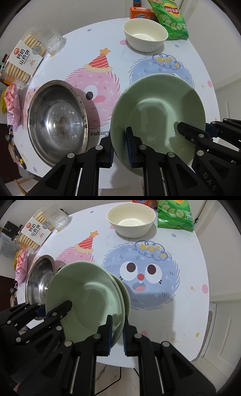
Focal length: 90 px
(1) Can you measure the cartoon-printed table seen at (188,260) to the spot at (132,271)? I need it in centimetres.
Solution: 15.6
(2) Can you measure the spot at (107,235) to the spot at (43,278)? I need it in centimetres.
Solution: 25.3
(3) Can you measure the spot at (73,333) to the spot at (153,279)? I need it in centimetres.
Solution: 19.1
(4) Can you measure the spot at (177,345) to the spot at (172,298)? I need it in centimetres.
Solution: 11.6
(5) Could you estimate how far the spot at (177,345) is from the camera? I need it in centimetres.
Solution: 16.3
